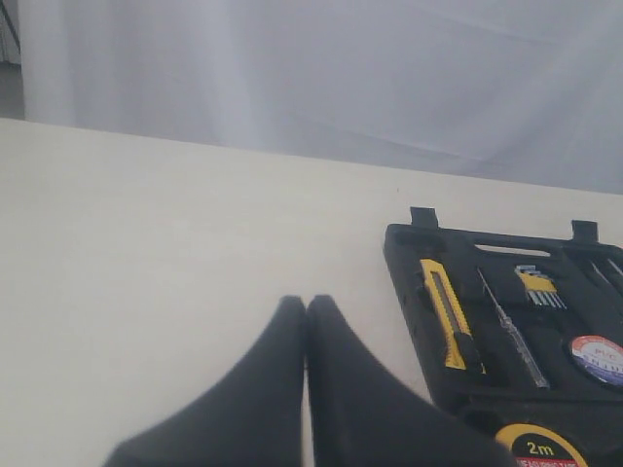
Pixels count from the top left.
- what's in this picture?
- a black case of small tools sits at the right of a pale tabletop, with a white cloth hanging behind it and dark gripper fingers at the bottom.
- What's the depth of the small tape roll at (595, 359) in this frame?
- approx. 362 mm
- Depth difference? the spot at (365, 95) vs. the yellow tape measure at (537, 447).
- approx. 786 mm
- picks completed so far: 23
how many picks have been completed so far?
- 23 picks have been completed so far.
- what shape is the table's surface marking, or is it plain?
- it looks plain, with no shape marked on it.
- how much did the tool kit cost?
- can't tell from the photo
